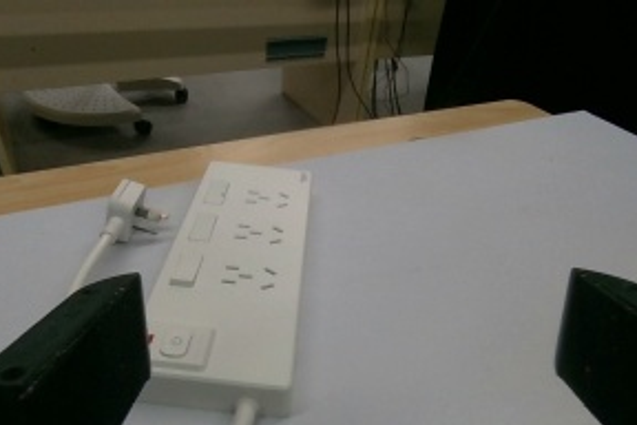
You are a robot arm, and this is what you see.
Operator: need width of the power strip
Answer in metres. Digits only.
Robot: 0.084
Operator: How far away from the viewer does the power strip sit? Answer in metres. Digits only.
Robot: 0.276
